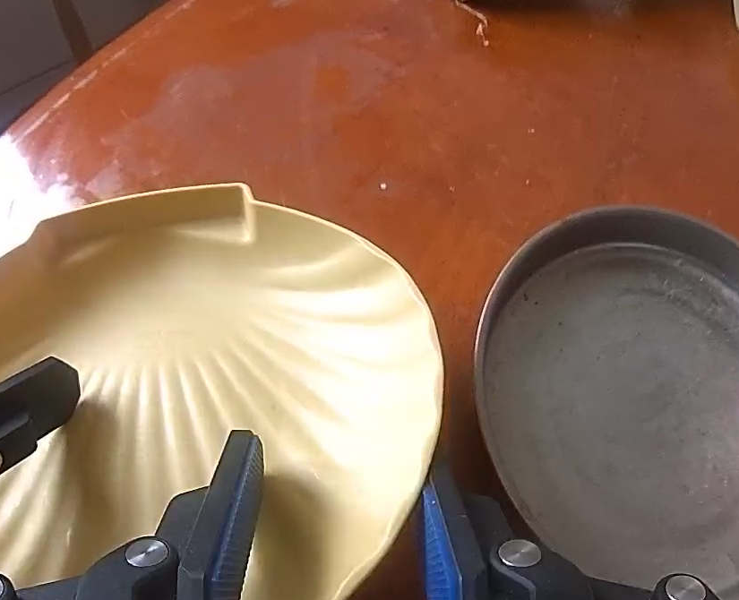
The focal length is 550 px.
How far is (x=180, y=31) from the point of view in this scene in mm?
297

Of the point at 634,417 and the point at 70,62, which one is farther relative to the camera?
the point at 70,62

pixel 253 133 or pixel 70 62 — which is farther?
pixel 70 62

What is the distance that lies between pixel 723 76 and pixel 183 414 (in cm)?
33.7

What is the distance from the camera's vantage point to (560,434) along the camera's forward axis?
6.30 inches

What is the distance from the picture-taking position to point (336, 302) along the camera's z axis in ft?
0.481

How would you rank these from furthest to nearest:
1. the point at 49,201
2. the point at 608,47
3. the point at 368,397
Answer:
the point at 608,47 > the point at 49,201 > the point at 368,397

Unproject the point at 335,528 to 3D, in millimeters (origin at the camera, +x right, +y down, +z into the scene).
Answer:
(-7, 49, 111)

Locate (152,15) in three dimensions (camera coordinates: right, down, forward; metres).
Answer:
(-0.142, -0.191, 0.314)

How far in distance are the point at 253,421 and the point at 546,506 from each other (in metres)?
0.087

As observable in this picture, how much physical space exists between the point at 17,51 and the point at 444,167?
914 mm

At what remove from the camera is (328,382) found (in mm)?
137

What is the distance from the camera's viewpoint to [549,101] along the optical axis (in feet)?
0.807

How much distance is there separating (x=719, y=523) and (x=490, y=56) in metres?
0.239

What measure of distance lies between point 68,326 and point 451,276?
0.428 ft

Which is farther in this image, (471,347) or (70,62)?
(70,62)

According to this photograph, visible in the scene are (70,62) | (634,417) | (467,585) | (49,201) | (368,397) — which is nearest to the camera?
(467,585)

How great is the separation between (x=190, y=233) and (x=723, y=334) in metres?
0.190

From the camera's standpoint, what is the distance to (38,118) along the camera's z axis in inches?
10.29

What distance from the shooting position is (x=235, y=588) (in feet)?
0.262

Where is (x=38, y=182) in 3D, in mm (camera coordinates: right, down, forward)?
(-161, -59, 232)

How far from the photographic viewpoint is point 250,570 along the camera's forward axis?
0.110 metres

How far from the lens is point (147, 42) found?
294mm
